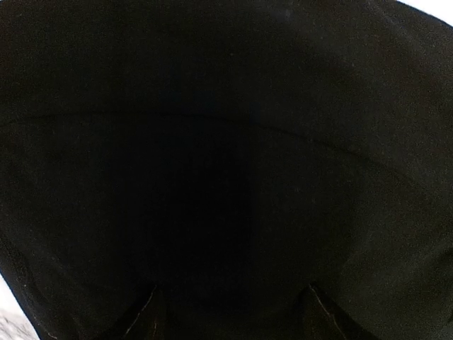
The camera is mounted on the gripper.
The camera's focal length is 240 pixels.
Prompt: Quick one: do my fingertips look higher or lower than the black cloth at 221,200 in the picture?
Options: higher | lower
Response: lower

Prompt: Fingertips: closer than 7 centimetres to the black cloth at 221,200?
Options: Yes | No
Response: Yes

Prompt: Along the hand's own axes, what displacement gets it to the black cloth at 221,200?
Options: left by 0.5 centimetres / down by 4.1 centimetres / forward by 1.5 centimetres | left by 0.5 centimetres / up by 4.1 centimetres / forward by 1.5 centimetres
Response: left by 0.5 centimetres / up by 4.1 centimetres / forward by 1.5 centimetres

